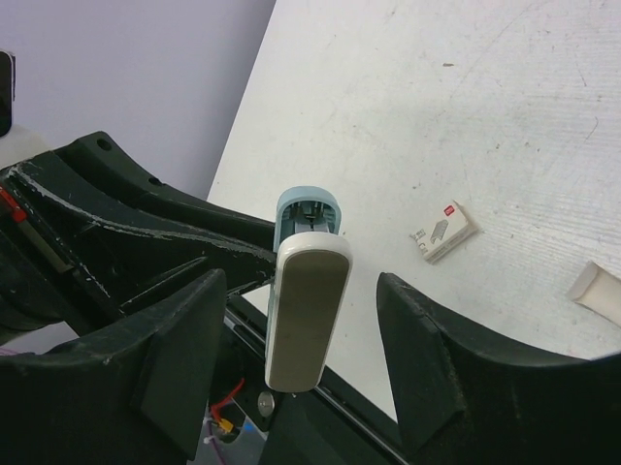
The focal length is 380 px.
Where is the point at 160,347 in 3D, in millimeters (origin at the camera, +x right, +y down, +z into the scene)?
(-32, 26, 83)

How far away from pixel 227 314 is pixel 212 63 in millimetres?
450

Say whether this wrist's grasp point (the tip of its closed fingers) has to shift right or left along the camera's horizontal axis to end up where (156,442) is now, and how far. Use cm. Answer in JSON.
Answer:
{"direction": "left", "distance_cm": 3.0}

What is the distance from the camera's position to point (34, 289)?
0.610ft

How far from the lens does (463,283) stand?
333 mm

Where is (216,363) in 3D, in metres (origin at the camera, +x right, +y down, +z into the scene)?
(-0.116, 0.168, 0.481)

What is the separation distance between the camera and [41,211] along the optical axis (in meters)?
0.161

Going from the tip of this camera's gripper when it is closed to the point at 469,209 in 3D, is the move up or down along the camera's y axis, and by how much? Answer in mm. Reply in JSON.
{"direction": "up", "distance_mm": 38}

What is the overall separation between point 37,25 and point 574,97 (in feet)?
2.145

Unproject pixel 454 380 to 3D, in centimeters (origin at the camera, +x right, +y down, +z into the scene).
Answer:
(2.9, 2.9, 7.4)

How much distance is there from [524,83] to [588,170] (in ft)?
0.321

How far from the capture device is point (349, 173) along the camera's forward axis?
45.6 centimetres

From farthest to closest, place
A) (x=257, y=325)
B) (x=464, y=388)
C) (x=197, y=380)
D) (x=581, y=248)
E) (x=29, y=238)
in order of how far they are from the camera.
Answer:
(x=257, y=325), (x=581, y=248), (x=29, y=238), (x=197, y=380), (x=464, y=388)

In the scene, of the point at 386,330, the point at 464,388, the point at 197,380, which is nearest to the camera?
the point at 464,388

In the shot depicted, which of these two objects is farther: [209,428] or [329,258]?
[209,428]

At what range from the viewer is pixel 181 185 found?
716 millimetres

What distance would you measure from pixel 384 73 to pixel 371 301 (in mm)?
267

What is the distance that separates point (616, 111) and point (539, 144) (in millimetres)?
53

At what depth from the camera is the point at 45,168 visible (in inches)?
6.43

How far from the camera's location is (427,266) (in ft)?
1.182

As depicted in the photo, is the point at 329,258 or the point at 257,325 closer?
the point at 329,258

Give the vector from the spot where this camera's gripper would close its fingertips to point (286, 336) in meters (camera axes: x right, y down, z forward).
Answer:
(-0.007, 0.028, 0.021)

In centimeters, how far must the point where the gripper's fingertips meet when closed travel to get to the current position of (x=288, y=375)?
6.8

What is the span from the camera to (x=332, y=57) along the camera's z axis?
524 millimetres

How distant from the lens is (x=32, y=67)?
0.533m

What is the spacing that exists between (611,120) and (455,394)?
0.305 meters

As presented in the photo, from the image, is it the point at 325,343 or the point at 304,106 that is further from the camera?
the point at 304,106
